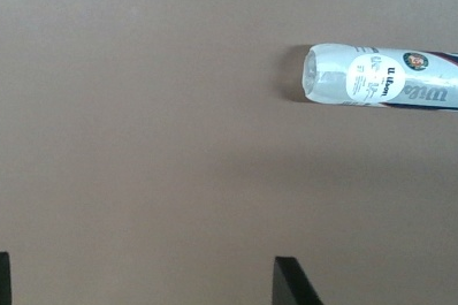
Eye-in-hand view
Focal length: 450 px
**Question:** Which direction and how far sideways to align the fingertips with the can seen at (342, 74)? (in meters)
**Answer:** 0.213 m right.

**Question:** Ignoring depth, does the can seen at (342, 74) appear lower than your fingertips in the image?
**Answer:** No.

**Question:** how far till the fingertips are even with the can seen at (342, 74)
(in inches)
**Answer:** About 14.6 in.

